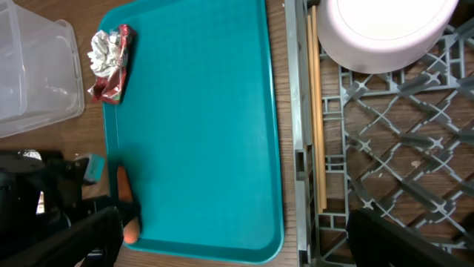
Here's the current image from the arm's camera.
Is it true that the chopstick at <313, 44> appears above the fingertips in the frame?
Yes.
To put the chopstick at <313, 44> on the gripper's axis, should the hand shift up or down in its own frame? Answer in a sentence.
In the gripper frame, pointing straight at the chopstick at <313, 44> requires the gripper to move up.
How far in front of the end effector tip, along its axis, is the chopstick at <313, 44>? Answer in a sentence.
Depth-wise, along the approach, the chopstick at <313, 44> lies in front of the fingers by 0.227 meters.
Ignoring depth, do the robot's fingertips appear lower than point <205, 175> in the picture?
Yes.
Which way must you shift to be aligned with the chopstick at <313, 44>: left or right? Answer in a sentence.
The chopstick at <313, 44> is positioned to the gripper's right.
